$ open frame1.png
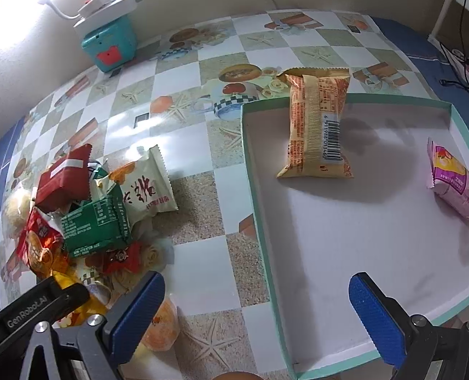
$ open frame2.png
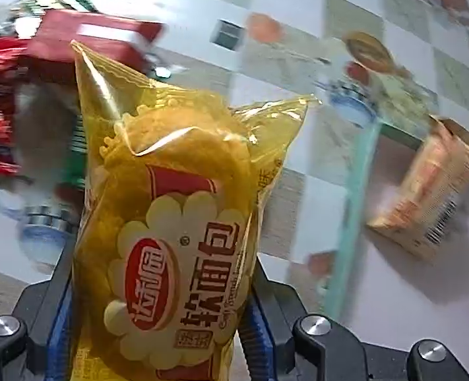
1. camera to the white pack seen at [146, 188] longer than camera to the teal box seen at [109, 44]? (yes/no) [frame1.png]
No
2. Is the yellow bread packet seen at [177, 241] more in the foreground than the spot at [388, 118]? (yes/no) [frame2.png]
Yes
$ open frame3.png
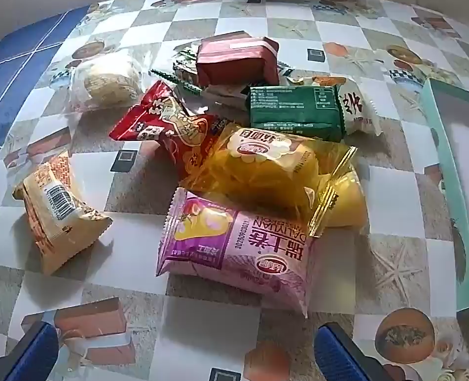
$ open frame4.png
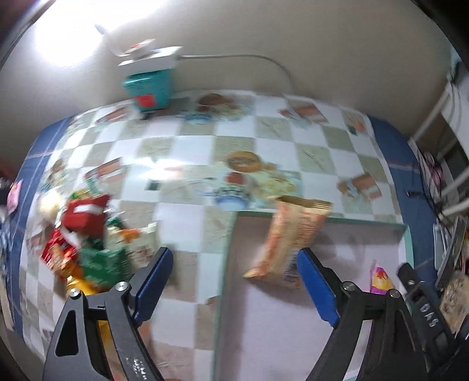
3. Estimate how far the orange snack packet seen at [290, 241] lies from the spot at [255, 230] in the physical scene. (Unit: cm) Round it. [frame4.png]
6
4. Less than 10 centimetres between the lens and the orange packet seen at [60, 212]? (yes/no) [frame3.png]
No
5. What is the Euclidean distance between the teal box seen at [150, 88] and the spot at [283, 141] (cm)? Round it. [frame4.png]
26
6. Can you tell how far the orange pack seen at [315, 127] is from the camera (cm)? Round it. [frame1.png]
16
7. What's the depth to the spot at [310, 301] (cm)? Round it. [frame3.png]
19
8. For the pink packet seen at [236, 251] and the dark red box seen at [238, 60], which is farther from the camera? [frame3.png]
dark red box
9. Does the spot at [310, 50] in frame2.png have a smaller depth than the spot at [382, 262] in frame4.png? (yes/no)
No
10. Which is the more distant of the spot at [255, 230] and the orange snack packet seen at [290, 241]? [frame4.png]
spot at [255, 230]
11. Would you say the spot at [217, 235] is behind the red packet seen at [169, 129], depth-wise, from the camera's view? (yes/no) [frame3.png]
No
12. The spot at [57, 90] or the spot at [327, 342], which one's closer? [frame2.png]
spot at [327, 342]
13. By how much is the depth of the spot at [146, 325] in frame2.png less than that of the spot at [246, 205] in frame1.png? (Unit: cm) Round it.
11
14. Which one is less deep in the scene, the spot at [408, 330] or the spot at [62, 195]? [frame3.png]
spot at [408, 330]
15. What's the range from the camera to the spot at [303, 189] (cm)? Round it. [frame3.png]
18
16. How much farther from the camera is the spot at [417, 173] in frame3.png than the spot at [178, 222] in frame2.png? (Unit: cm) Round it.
15
